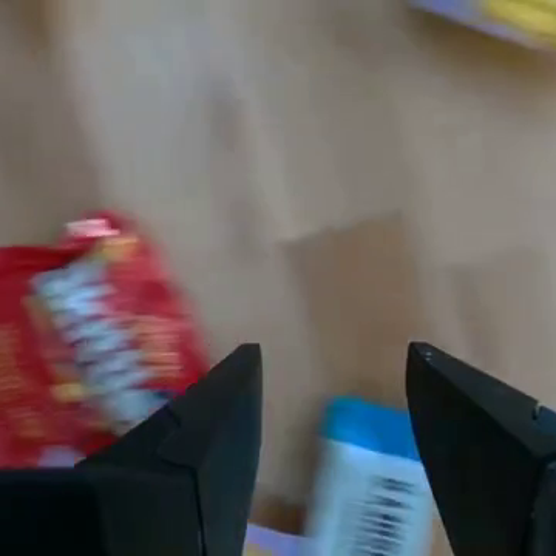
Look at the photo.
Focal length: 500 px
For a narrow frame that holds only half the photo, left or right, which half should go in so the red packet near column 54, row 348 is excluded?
Right.
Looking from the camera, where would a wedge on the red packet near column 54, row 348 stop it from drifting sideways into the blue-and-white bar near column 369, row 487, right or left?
Right.
